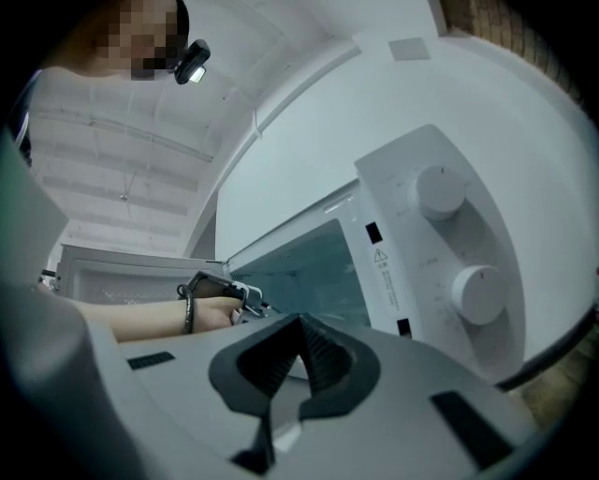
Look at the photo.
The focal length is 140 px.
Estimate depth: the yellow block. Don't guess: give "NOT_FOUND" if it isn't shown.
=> NOT_FOUND
